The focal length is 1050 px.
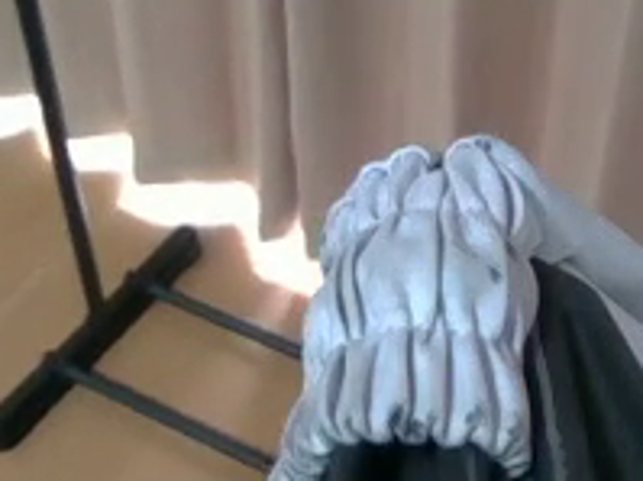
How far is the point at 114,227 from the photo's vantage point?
145.1cm

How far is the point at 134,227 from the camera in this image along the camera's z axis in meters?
1.448

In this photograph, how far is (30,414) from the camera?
1.231 meters

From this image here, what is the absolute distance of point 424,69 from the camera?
45.52 inches

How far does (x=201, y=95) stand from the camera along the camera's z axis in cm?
132.5

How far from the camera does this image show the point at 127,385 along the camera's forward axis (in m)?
1.257

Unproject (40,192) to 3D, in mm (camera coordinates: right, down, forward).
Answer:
(-382, -63, 1505)

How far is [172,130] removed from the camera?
139.4 cm

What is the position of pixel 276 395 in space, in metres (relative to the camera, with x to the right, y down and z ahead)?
(-0.050, 0.183, 1.234)

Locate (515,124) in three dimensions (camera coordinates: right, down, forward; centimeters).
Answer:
(20.8, -12.2, 112.3)

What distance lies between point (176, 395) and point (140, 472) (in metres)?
0.109

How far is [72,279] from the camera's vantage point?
1.387 meters

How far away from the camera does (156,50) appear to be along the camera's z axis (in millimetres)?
1310
